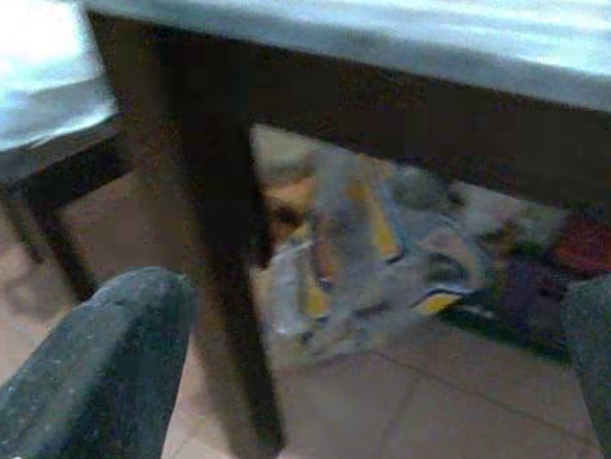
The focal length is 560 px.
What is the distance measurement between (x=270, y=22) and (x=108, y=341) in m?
0.23

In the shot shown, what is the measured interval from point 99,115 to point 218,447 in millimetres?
521

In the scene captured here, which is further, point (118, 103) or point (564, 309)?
point (118, 103)

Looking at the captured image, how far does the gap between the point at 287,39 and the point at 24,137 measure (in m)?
0.61

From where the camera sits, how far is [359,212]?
2.781 ft

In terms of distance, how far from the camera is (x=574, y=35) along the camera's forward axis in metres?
0.22

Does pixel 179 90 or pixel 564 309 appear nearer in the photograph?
pixel 564 309

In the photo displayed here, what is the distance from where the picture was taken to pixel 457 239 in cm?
85.7

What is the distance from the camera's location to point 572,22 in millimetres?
230

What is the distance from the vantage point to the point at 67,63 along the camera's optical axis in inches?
29.56

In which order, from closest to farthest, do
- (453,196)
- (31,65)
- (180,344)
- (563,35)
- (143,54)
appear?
(180,344)
(563,35)
(143,54)
(31,65)
(453,196)

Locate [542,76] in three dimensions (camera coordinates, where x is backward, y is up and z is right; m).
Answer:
(-0.221, 0.061, 0.094)

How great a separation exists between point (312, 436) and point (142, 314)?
0.85m

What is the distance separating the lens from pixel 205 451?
86.5 centimetres

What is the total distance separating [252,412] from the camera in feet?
2.41

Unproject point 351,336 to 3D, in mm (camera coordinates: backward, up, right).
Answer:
(-931, -178, 77)

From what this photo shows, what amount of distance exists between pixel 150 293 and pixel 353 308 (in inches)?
30.42

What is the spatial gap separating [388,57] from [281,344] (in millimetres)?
757

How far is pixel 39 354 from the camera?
0.07 metres

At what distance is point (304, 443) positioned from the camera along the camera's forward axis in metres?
0.86

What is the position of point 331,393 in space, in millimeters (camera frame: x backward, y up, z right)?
(-920, -271, 44)

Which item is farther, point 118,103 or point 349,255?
point 349,255

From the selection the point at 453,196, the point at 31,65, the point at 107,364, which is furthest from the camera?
the point at 453,196
